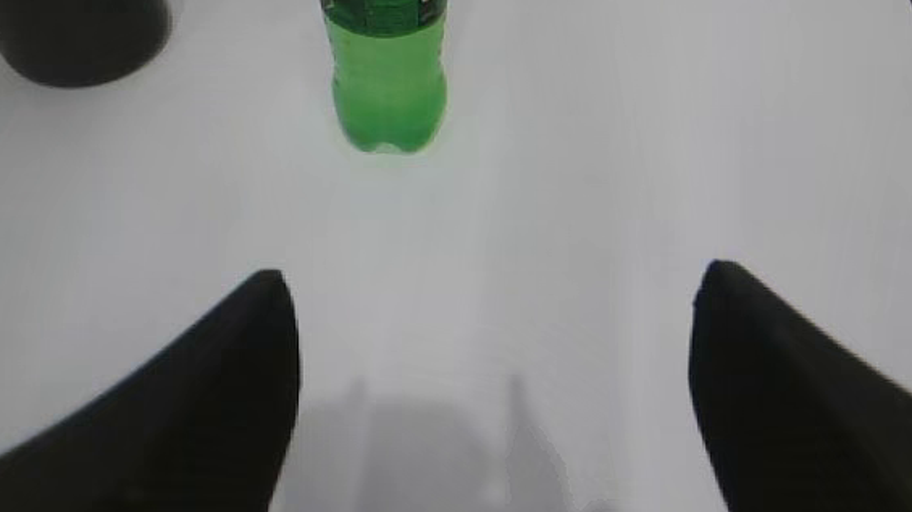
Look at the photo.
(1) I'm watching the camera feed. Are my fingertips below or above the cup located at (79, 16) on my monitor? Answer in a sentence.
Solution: In the 2D image, the fingertips are below the cup located at (79, 16).
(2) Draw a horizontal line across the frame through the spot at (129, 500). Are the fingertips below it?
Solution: No.
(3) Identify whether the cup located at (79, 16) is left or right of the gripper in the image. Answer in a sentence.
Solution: Measured against the claw, the cup located at (79, 16) lies left.
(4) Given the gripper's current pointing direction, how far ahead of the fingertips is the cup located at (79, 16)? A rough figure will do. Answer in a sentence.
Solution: Ignoring sideways offset, the cup located at (79, 16) is ahead of the fingertips along the gripper's pointing direction by 29 cm.
